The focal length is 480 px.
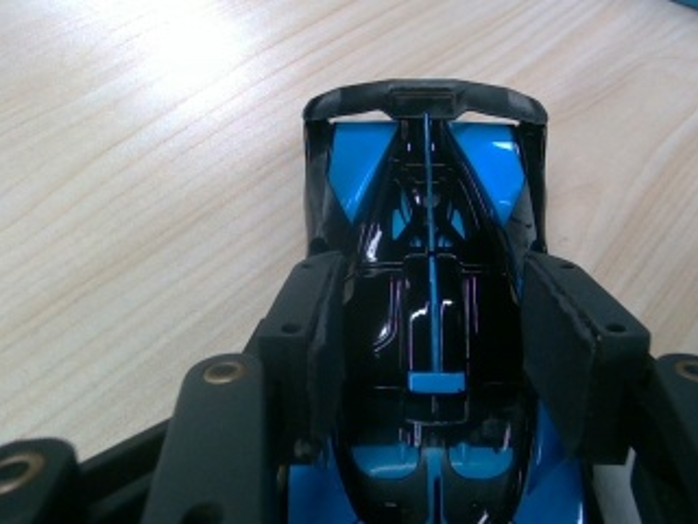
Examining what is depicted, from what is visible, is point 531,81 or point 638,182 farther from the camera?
point 531,81

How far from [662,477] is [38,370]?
14.7 cm

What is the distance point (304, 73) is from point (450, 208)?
112 mm

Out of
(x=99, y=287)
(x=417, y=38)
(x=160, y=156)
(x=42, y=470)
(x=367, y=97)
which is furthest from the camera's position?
(x=417, y=38)

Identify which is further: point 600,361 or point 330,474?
point 330,474

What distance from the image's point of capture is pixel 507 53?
190 mm

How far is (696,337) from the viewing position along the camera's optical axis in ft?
0.425

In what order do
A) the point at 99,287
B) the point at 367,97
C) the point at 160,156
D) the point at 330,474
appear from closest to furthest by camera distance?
the point at 330,474 → the point at 367,97 → the point at 99,287 → the point at 160,156

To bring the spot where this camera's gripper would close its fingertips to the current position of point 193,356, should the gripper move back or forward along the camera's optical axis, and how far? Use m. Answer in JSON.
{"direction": "forward", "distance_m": 0.023}

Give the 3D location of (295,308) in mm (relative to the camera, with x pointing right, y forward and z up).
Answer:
(-8, 77, -8)

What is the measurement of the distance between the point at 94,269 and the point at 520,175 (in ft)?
0.414

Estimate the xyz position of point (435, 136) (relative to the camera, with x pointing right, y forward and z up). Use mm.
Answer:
(22, 116, 31)

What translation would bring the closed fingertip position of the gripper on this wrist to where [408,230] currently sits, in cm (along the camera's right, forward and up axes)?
(-0.6, -1.1, 1.4)

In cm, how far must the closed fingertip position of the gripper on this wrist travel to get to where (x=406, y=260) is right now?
1.8

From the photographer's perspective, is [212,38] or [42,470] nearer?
[42,470]

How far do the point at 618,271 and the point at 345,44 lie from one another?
137mm

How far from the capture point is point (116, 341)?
0.138m

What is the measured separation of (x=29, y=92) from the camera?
0.188 metres

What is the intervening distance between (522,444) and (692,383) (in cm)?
3.4

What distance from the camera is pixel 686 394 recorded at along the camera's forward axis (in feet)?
0.183

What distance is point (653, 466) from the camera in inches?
2.34

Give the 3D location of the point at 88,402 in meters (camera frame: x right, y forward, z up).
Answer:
(-0.068, 0.130, -0.037)

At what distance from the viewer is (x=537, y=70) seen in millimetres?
185

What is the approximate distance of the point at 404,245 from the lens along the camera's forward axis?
10.0 centimetres

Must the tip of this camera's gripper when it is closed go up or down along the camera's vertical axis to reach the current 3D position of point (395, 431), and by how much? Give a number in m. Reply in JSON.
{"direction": "down", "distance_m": 0.024}

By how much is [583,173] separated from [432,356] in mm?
108

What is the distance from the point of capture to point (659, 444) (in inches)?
2.25
